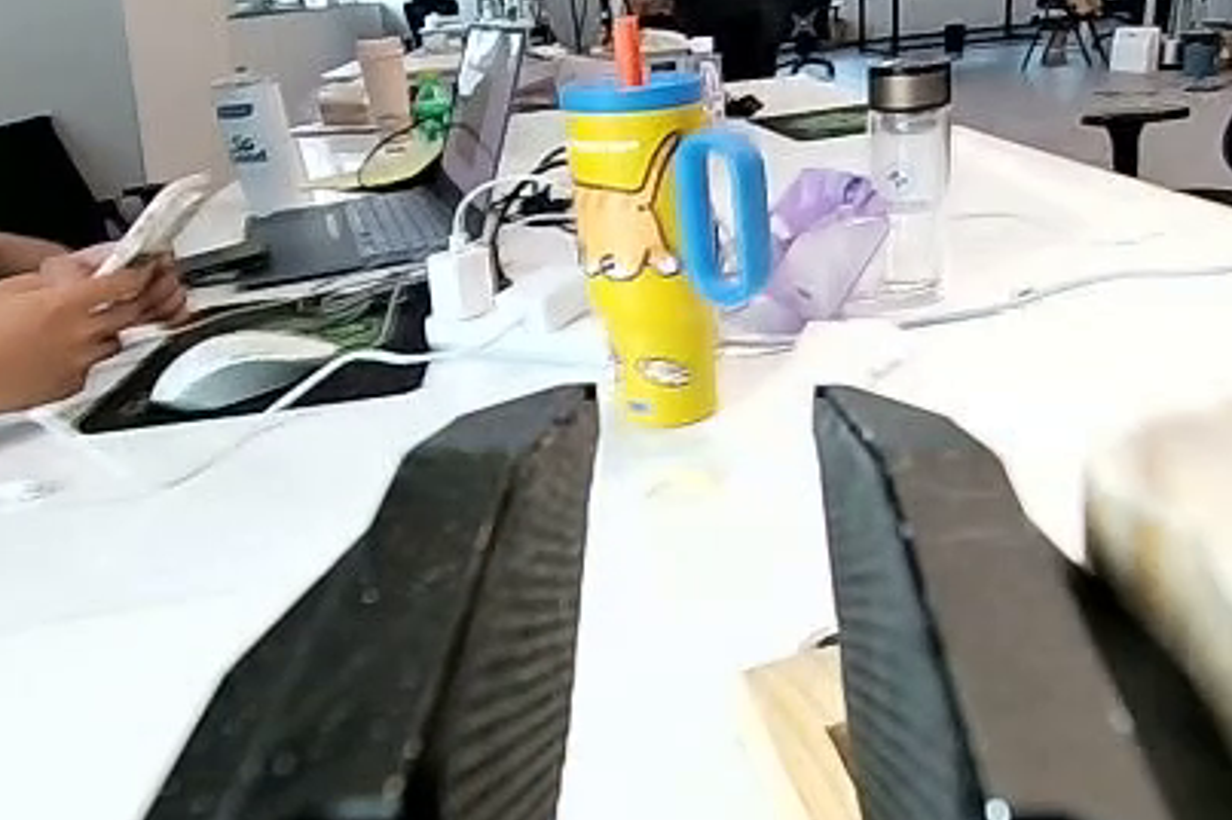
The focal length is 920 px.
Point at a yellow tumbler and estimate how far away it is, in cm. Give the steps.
Position in the image: (637, 142)
Endpoints: (655, 77), (699, 420)
Span in pixels = √((699 − 655)² + (420 − 77)²) = 346 px
Physical span ≈ 21.0 cm
Depth = focal length × physical span ÷ span in pixels = 920 × 21.0 ÷ 346 = 55.8 cm
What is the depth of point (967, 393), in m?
0.58
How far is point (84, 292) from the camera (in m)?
0.68
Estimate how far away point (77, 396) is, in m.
0.69
